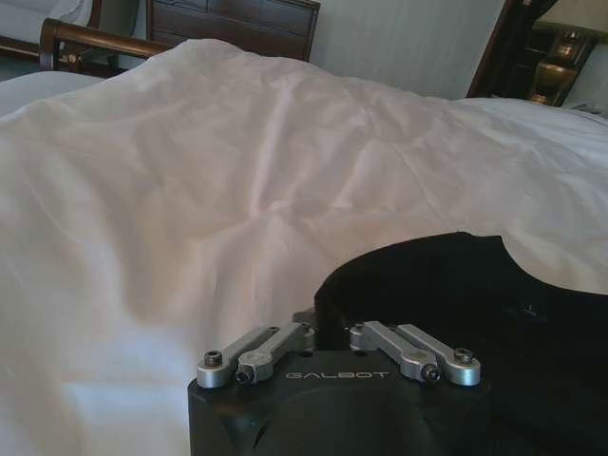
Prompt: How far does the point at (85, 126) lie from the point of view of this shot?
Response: roughly 0.378 meters

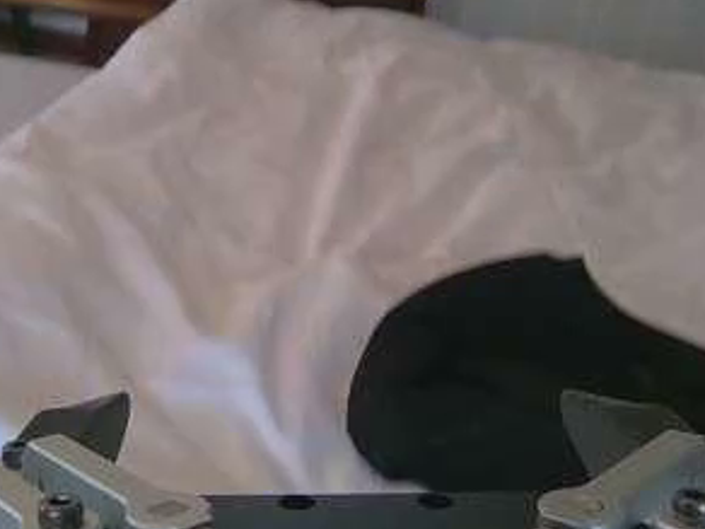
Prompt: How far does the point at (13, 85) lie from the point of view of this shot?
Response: roughly 1.539 meters

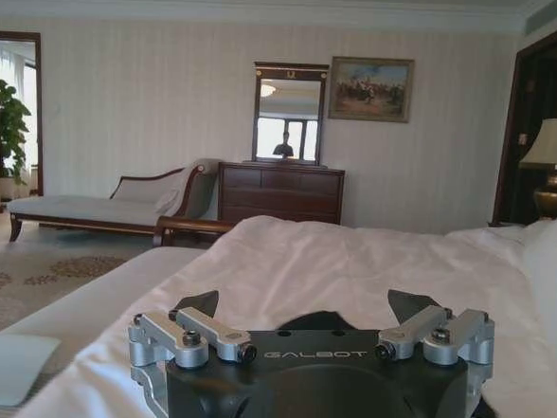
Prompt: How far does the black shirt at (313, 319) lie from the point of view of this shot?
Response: roughly 0.626 meters

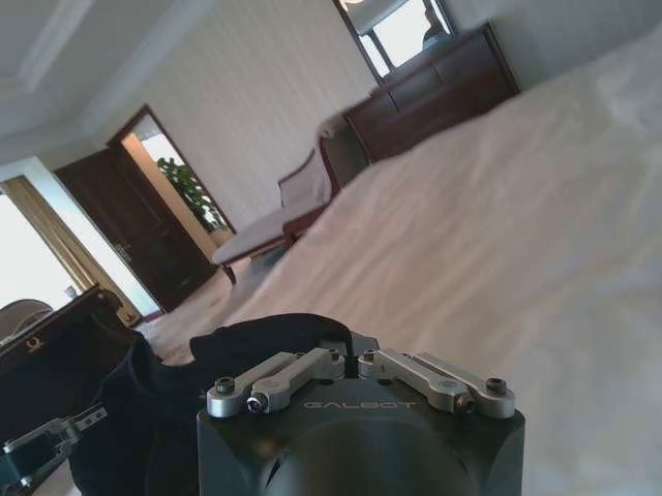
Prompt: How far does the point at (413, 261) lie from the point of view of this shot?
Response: roughly 0.676 meters

